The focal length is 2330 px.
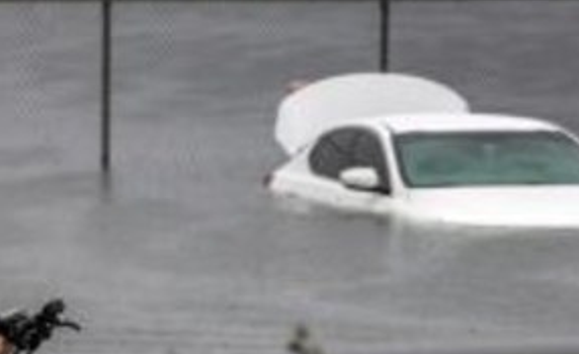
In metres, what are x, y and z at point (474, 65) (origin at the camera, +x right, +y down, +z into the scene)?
(4.82, -2.90, 61.13)

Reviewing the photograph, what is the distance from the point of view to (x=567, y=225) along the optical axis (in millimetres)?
17743

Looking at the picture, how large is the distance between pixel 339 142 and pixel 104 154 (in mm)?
6763

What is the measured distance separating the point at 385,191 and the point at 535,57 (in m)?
47.2

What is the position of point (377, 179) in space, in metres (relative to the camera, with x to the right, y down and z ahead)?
(0.69, 0.02, 18.32)

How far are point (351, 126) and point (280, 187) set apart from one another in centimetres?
180

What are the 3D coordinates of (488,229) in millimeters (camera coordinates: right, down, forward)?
(1504, 398, 17709)

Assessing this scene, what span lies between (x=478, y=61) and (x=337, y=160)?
44.3m

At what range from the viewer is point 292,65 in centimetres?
5938

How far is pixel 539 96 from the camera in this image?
4689 centimetres

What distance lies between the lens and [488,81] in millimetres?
53065

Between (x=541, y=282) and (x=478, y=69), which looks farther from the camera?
(x=478, y=69)

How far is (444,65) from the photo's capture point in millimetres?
60674

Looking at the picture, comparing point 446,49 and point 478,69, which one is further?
point 446,49

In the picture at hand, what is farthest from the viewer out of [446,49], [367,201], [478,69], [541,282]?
[446,49]

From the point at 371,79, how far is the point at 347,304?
722 centimetres

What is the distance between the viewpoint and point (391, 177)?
60.0 ft

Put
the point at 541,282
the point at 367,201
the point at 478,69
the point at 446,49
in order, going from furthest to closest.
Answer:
1. the point at 446,49
2. the point at 478,69
3. the point at 367,201
4. the point at 541,282

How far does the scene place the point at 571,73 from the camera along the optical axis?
2208 inches

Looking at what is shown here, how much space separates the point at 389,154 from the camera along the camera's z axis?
60.4 ft

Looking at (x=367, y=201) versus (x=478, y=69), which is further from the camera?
(x=478, y=69)

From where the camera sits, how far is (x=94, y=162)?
26603 millimetres

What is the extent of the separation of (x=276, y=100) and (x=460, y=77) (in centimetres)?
1309
